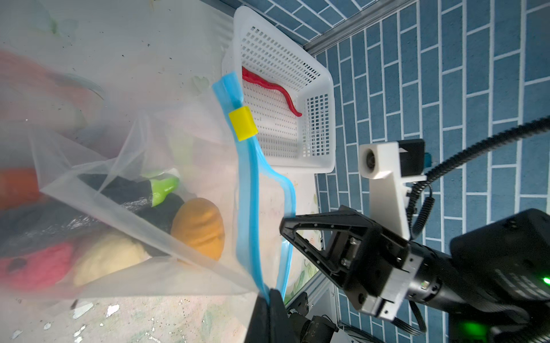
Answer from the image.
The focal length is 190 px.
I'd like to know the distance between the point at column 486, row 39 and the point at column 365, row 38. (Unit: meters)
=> 0.263
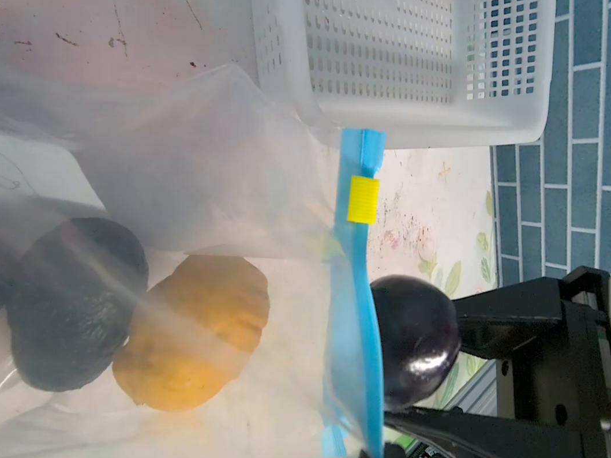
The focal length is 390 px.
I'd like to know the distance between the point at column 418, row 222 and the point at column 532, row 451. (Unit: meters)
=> 0.349
